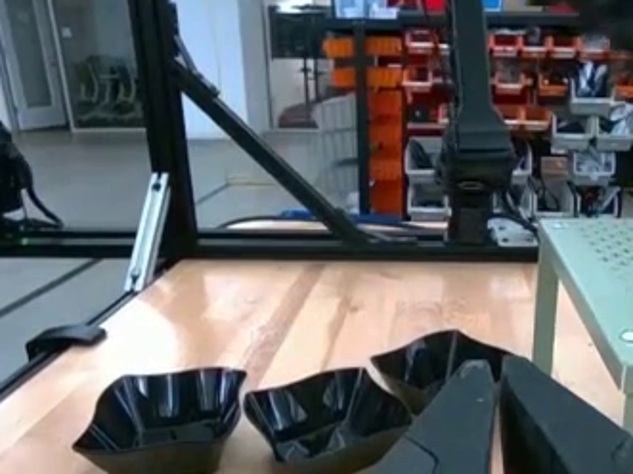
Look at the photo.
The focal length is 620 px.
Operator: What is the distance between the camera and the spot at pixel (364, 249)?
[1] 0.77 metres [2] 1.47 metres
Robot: [1] 0.77 metres
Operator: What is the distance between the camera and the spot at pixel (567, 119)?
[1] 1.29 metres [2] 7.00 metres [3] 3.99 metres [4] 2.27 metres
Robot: [4] 2.27 metres
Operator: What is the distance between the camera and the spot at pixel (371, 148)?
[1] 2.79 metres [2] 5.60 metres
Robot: [1] 2.79 metres
